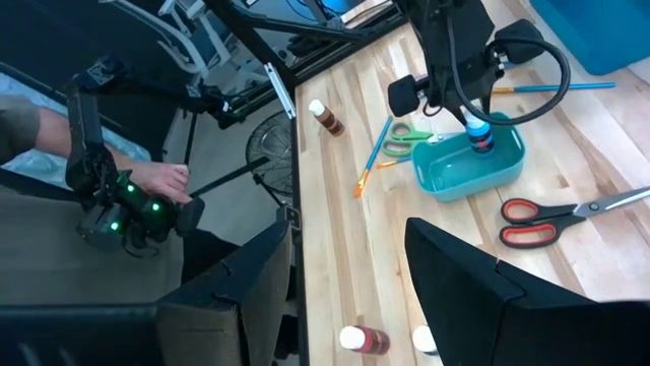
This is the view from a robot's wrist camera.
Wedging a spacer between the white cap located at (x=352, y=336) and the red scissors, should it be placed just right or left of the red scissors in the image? Left.
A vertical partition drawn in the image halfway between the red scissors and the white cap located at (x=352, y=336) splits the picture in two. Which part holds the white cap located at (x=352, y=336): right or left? Left.
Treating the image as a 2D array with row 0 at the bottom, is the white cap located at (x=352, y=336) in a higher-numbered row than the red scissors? No.
